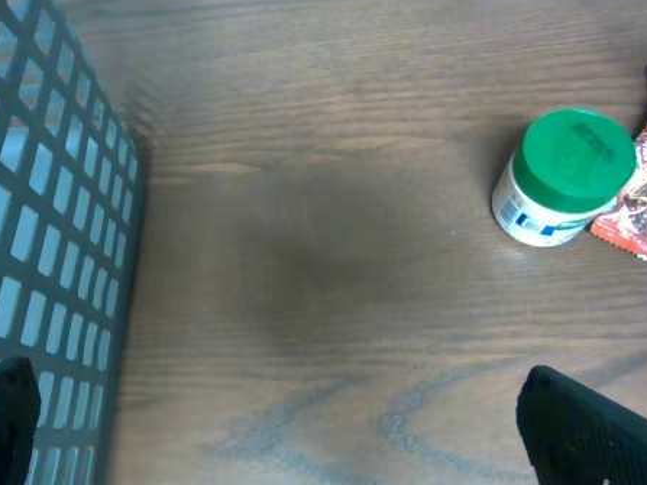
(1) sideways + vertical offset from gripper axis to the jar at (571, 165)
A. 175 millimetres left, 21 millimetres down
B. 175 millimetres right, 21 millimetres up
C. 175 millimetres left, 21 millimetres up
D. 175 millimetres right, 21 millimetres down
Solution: D
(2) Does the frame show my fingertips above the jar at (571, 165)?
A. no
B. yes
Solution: A
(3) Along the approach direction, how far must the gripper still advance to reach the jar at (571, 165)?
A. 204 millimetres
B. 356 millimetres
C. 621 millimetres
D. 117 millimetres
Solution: A
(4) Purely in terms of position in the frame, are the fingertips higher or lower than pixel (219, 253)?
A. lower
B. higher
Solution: A
